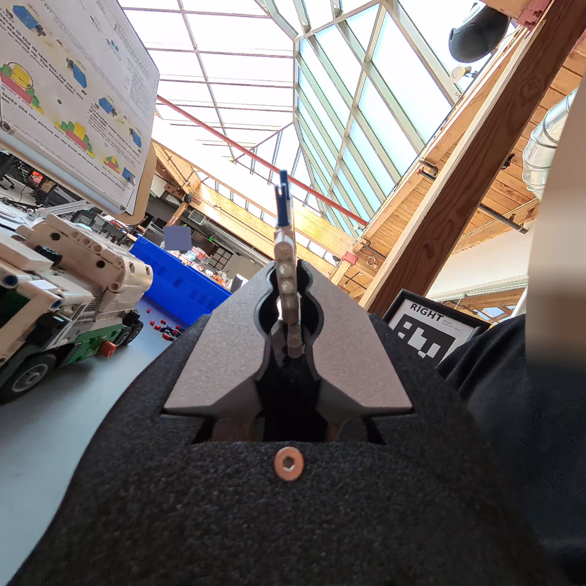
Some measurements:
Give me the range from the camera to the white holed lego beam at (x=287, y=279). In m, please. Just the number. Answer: 0.114
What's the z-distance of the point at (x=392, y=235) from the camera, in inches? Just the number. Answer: 185.3
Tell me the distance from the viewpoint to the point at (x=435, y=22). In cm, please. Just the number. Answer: 278.7
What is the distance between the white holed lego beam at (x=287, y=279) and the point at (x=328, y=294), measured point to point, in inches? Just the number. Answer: 0.8
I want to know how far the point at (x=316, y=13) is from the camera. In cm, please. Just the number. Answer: 399.8
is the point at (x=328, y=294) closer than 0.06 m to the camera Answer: nope
